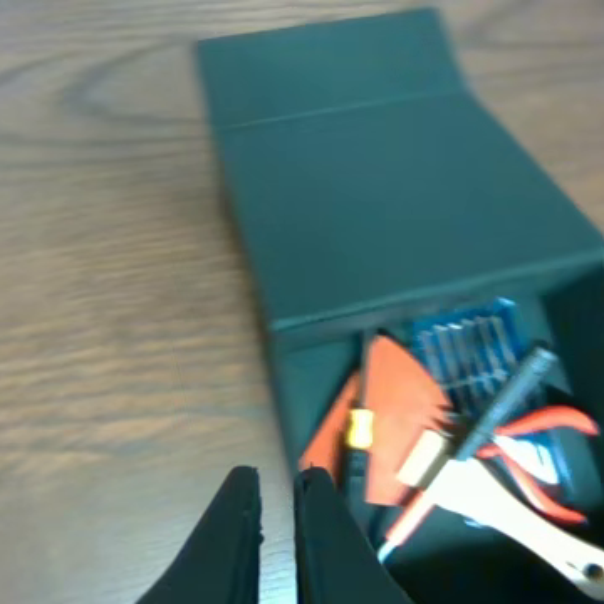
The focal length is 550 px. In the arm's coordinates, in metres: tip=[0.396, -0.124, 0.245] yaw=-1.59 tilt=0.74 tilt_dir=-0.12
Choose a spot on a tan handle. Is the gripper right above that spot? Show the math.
Tan handle: pixel (467, 492)
Spot straight below the gripper: (241, 468)
Offset right in the image ≈ 0.128 m
Offset up in the image ≈ -0.012 m
Image right, in the arm's axes = (cos(yaw), sin(yaw)) = (cos(-1.59), sin(-1.59)) = (-0.019, -1.000)
Image up, in the arm's axes = (-sin(yaw), cos(yaw)) = (1.000, -0.019)
Move = offset right * image right + offset up * image up = 0.128 * (-0.019, -1.000) + (-0.012) * (1.000, -0.019) = (-0.014, -0.128) m
Goal = tip + move = (0.396, -0.124) + (-0.014, -0.128) = (0.382, -0.252) m
Length of the move = sqrt((-0.014)^2 + (-0.128)^2) = 0.129 m
Lined up (within 0.02 m)? 0.129 >= 0.02, so no
